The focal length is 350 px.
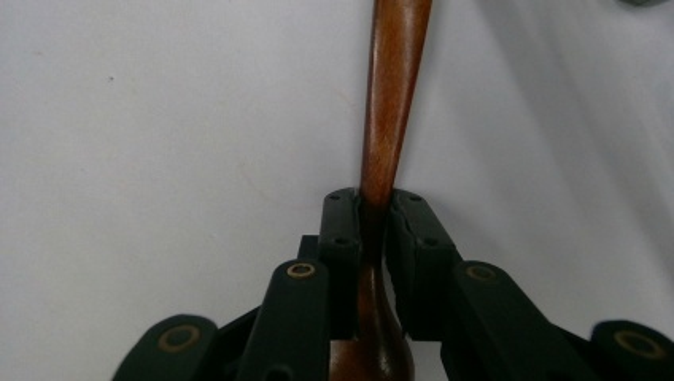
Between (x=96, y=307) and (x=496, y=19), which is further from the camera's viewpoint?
(x=96, y=307)

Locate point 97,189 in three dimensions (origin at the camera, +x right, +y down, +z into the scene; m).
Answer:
(-0.076, 0.000, 0.110)

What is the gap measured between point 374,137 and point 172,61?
0.064m

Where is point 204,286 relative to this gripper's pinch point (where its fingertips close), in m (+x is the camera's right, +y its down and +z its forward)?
(-0.053, 0.025, 0.002)

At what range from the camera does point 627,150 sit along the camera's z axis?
101 millimetres

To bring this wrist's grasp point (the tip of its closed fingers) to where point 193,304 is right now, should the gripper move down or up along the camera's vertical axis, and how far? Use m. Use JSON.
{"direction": "down", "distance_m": 0.032}

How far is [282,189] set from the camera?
0.352ft

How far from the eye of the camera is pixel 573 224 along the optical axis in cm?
10.5

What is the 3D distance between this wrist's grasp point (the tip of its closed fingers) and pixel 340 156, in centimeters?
2.0

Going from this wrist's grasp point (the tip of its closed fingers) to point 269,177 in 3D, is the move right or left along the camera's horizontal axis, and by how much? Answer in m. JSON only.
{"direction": "left", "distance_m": 0.029}

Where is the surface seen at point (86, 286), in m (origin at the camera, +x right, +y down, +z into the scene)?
(-0.085, 0.033, 0.116)

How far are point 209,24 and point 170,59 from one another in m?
0.015

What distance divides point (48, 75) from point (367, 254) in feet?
0.358

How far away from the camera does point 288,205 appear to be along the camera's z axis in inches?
4.25

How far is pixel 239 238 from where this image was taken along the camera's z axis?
0.364ft

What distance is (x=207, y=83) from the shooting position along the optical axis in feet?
0.335

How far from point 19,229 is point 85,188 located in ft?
0.092

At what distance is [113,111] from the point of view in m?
0.105

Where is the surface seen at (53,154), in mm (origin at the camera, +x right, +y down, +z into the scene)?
(-90, -11, 108)

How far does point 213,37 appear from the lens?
0.100 meters

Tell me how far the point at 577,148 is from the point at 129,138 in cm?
13.5

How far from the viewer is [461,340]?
0.202 ft

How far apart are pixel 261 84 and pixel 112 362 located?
0.362ft
